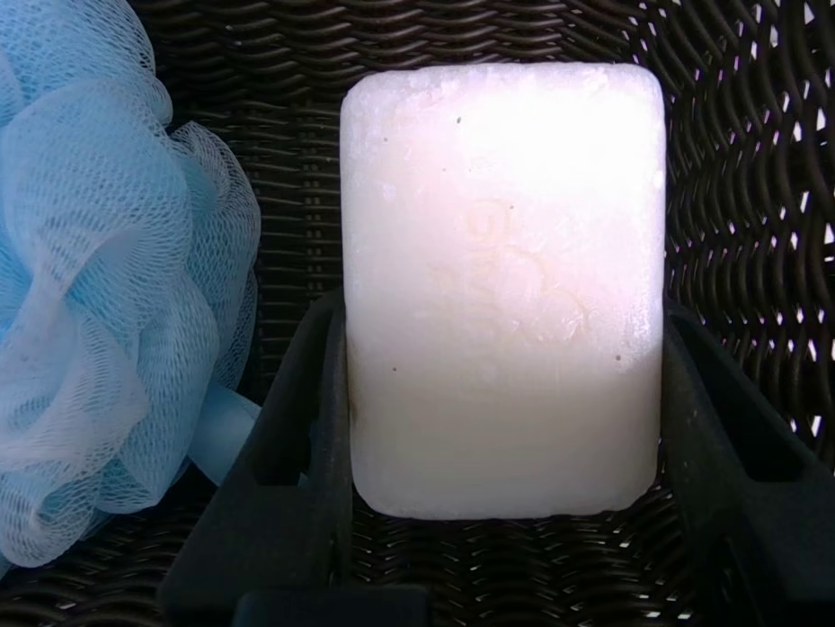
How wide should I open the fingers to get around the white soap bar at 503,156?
61 millimeters
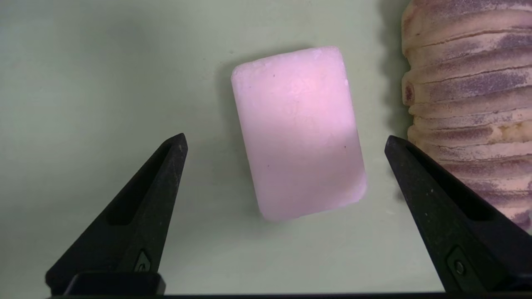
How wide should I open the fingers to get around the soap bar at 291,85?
58 millimeters
